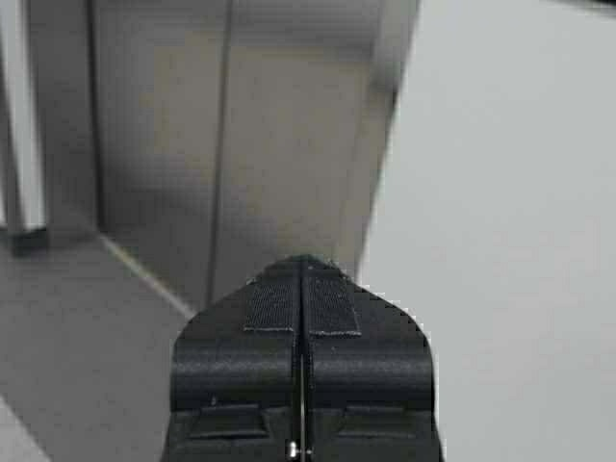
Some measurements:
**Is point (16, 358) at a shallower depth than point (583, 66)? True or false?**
False.

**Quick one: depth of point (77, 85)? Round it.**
Around 1.7 m.

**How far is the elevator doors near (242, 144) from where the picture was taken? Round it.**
Around 1.4 m.

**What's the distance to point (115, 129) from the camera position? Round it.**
Around 1.7 m.

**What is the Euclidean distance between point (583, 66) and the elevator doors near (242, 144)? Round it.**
Around 0.9 m.

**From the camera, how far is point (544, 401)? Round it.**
Around 0.7 m.

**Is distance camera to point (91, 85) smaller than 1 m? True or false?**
False.

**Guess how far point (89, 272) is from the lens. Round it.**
Around 1.8 m.

